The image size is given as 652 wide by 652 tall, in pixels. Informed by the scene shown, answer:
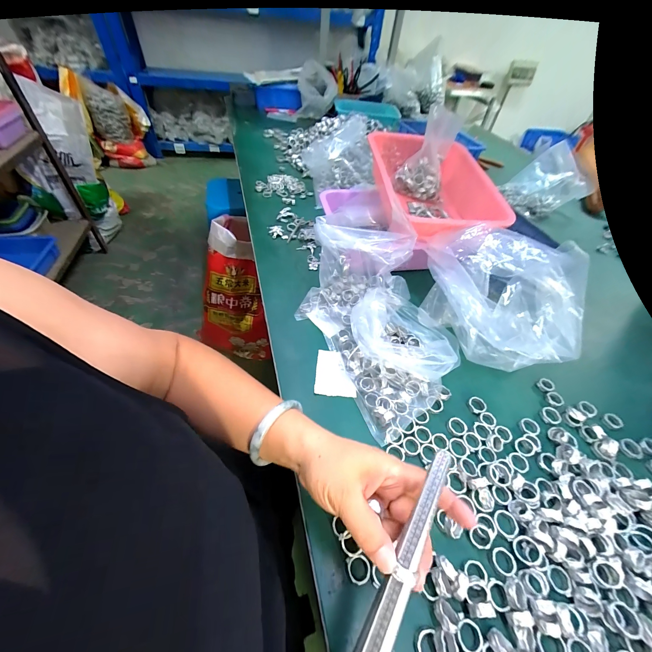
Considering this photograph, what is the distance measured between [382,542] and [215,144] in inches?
103.63

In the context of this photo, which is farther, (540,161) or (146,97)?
(146,97)

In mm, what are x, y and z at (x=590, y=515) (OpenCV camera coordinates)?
(271, 195, 283)

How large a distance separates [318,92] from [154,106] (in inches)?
56.97

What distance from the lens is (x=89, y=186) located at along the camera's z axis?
4.306ft

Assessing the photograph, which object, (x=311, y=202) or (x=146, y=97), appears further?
(x=146, y=97)

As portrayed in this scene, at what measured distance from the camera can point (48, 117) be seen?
1.080m

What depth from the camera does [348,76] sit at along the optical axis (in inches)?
50.76

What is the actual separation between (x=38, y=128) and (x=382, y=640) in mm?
1769

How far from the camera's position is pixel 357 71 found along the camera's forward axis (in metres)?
1.266

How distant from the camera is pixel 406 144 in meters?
0.617

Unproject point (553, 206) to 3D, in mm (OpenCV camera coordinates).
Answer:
(648, -339, 786)

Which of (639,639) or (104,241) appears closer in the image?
(639,639)

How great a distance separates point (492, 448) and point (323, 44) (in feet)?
7.405

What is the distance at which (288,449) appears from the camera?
24.3cm

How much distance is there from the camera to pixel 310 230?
1.997 ft

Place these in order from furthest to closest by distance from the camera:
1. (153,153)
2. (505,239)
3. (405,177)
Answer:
(153,153), (405,177), (505,239)

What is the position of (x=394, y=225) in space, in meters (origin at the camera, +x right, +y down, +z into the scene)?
(0.091, -0.132, 0.365)

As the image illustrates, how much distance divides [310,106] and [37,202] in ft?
4.217

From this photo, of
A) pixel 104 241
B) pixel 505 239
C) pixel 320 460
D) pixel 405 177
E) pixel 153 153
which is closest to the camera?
pixel 320 460

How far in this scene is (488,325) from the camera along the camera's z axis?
14.92 inches

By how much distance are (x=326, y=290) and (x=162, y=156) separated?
8.465ft

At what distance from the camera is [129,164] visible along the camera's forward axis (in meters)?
2.024
